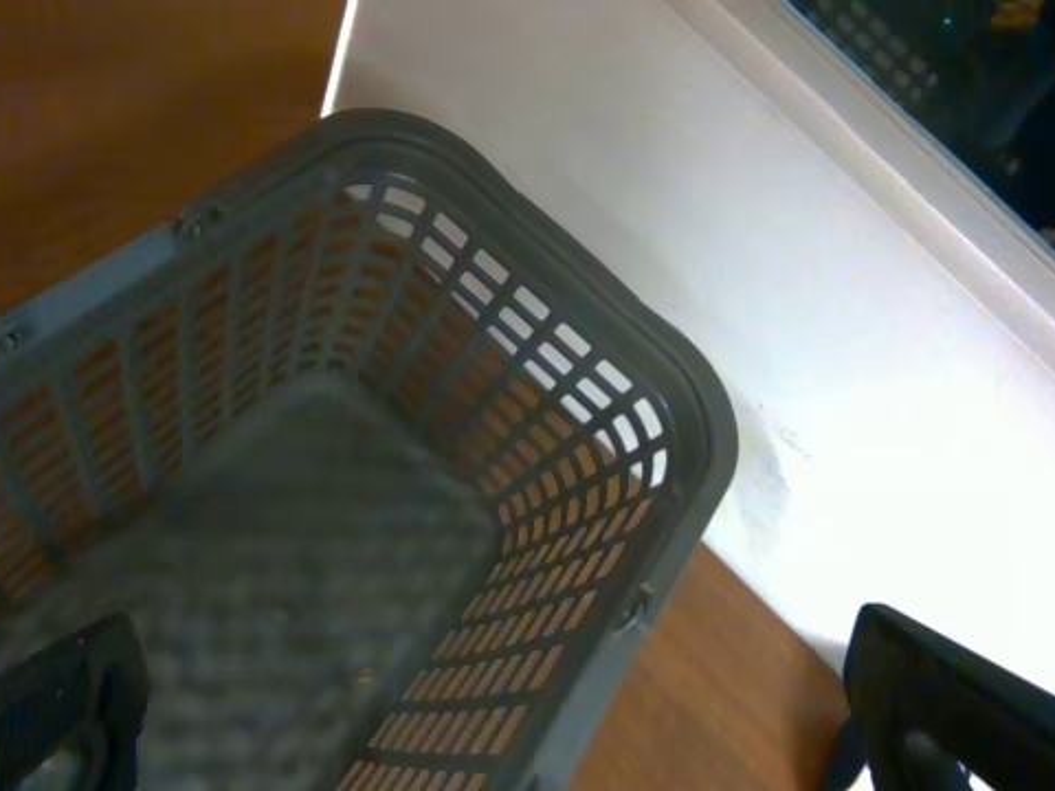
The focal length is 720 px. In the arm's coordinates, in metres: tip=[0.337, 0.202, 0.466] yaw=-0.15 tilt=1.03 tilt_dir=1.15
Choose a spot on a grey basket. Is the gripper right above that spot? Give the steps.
Grey basket: at (363, 266)
Going straight down, the gripper lands at: (215, 768)
Offset right in the image ≈ 0.029 m
Offset up in the image ≈ 0.315 m
Image right, in the arm's axes = (cos(yaw), sin(yaw)) = (cos(-0.15), sin(-0.15)) = (0.989, -0.149)
Image up, in the arm's axes = (-sin(yaw), cos(yaw)) = (0.149, 0.989)
Move = offset right × image right + offset up × image up = 0.029 × (0.989, -0.149) + 0.315 × (0.149, 0.989) = (0.076, 0.307) m
Goal = tip + move = (0.337, 0.202) + (0.076, 0.307) = (0.413, 0.509) m
Length of the move = √(0.076² + 0.307²) = 0.316 m
Lined up (within 0.02 m)? 0.316 ≥ 0.02, so no
